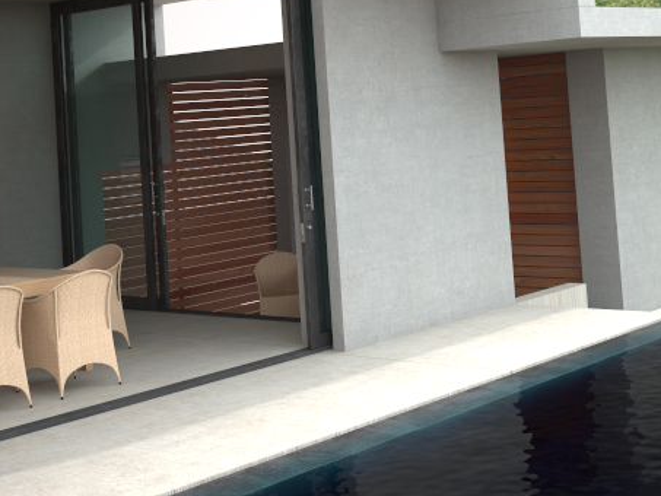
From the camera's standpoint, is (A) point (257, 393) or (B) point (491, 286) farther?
(B) point (491, 286)

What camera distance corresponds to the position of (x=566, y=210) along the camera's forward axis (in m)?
14.1

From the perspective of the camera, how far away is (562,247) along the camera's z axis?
14.2m

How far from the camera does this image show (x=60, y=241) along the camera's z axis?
1427 cm

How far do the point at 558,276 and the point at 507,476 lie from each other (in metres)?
7.70

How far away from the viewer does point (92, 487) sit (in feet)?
23.9

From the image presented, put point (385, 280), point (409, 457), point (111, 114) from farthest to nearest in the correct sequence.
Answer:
1. point (111, 114)
2. point (385, 280)
3. point (409, 457)

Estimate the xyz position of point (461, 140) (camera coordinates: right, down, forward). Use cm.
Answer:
(117, -94, 1150)

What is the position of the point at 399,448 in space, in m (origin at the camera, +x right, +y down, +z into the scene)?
(0.39, 1.10, 7.53)

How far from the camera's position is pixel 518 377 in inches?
357

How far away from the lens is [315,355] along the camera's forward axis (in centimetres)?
1045

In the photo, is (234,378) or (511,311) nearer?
(234,378)

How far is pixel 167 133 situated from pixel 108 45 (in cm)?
201

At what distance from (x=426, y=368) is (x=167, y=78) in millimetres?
5588

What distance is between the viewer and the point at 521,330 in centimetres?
1074

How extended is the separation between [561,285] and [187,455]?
20.1ft

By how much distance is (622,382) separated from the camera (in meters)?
8.63

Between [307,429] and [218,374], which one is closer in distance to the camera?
[307,429]

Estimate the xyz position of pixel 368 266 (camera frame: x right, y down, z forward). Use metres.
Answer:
(0.31, 0.14, 10.65)

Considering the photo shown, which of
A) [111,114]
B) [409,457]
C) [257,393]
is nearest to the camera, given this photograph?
[409,457]

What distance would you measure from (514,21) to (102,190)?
203 inches

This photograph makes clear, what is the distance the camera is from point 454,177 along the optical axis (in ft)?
37.5

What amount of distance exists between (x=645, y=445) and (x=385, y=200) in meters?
4.13
